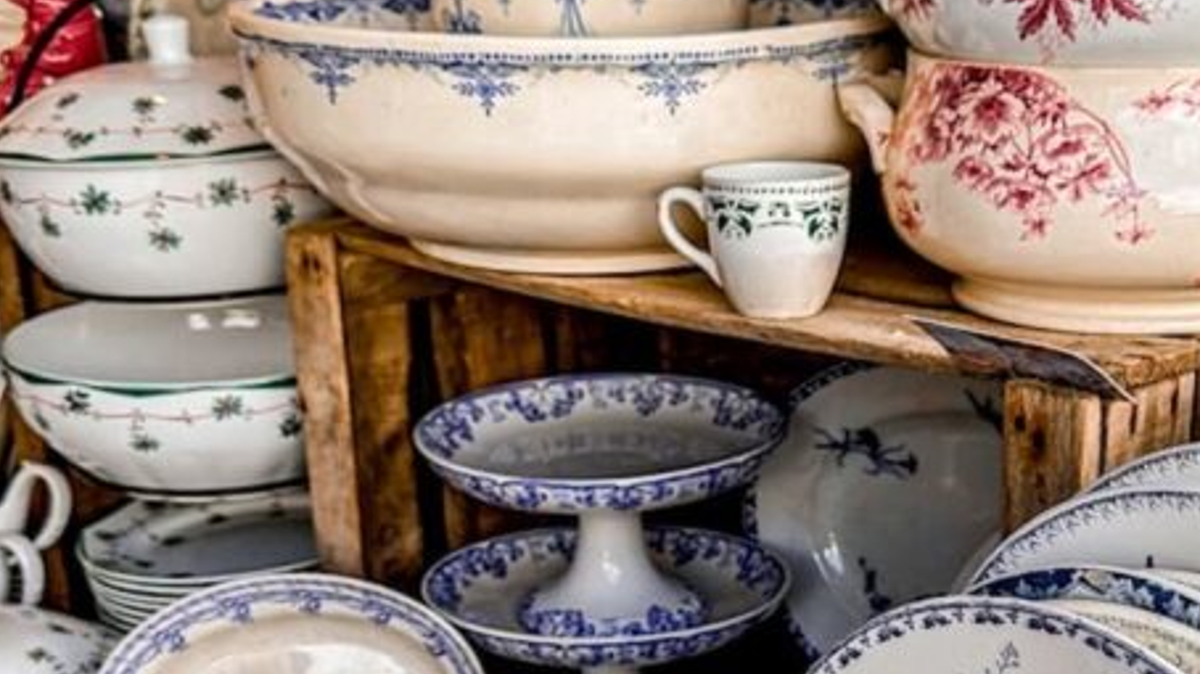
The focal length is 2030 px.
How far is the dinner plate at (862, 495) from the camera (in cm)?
125.0
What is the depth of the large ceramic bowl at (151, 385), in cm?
129.1
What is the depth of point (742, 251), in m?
0.935
